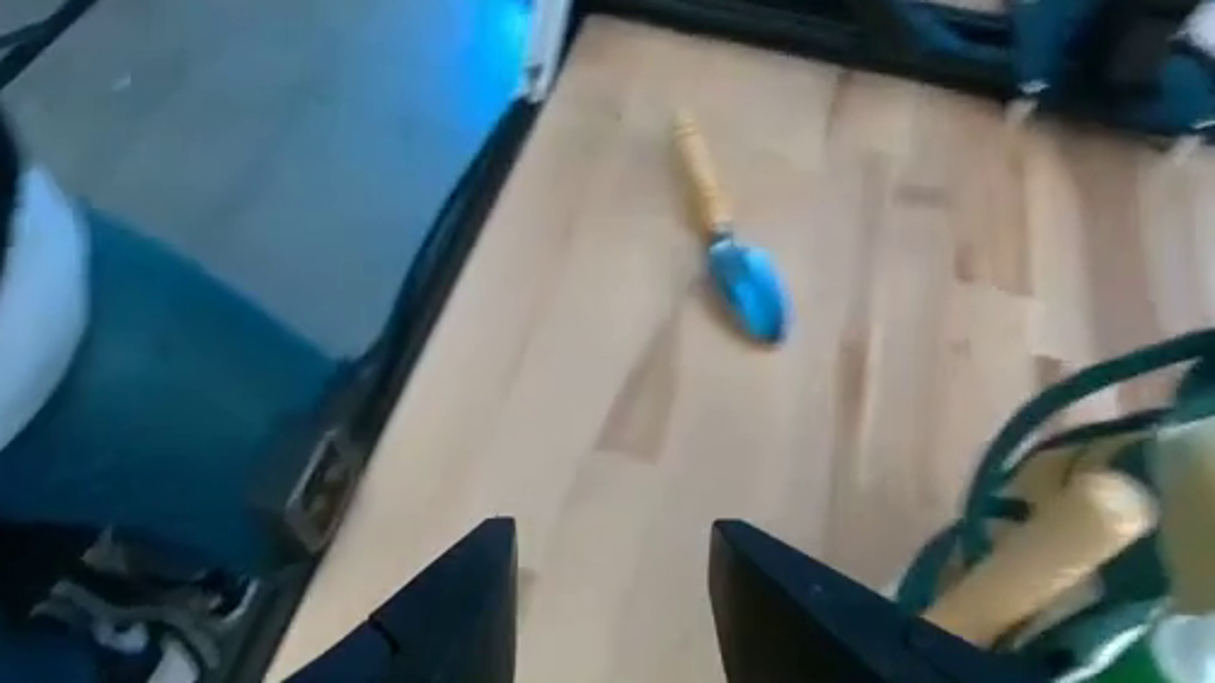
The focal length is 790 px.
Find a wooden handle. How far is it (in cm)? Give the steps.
Pixel: (1087, 524)
Edges: (1016, 528), (1064, 592)
Size in pixels = sqrt((1064 - 1016)^2 + (592 - 528)^2) = 80 px
Physical size: about 2.0 cm
Depth = focal length * physical size / size in pixels = 790 * 2.0 / 80 = 19.8 cm
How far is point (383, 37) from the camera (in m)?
1.853
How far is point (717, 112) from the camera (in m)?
0.530
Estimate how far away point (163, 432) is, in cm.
59.0
